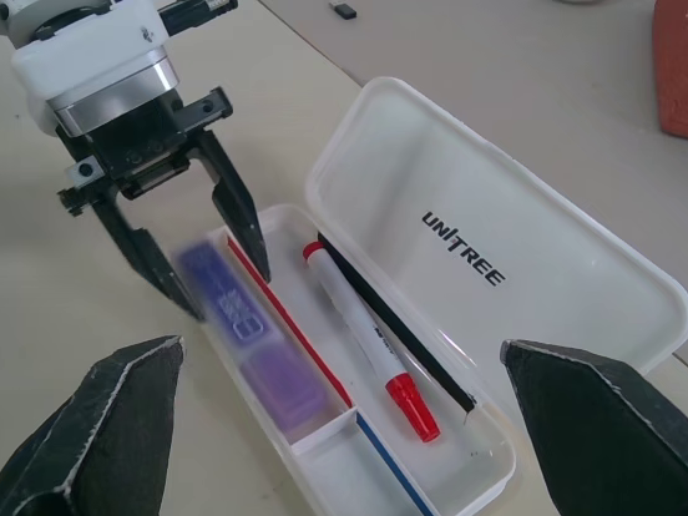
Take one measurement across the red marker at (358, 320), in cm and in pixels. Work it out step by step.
True span ≈ 12.6 cm
Endpoints: (308, 244), (434, 437)
Span in pixels = √((434 - 308)² + (437 - 244)²) = 230 px
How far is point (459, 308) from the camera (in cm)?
24.4
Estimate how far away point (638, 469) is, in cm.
6.5
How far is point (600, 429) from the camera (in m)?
0.07
